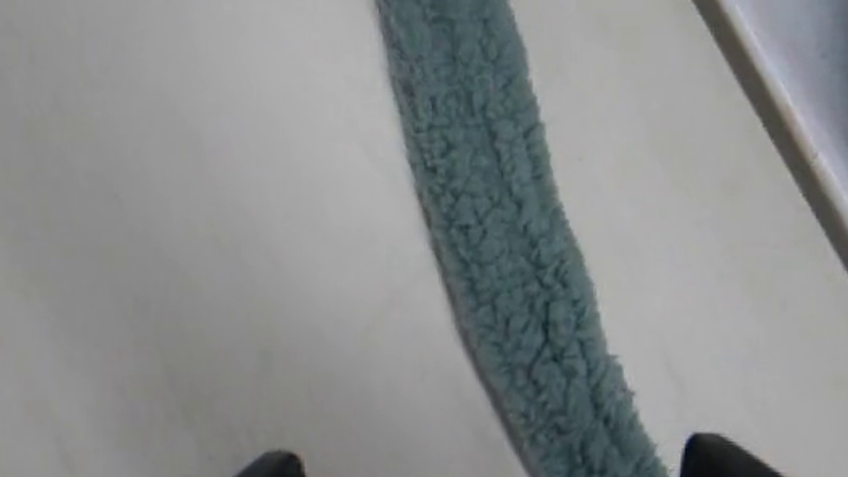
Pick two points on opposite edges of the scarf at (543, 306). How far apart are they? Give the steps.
True span ≈ 3.5 cm
Opposite edges: (461, 334), (591, 290)
Apparent span = √((591 − 461)² + (334 − 290)²) = 137 px
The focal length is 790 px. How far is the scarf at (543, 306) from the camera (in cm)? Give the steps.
Depth = focal length × true span ÷ apparent span = 790 × 3.5 ÷ 137 = 20.2 cm
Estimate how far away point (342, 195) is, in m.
0.200
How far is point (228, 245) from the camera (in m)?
0.196
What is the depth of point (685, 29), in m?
0.211
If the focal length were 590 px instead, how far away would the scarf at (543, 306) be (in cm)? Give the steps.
Depth = focal length × true span ÷ apparent span = 590 × 3.5 ÷ 137 = 15.1 cm
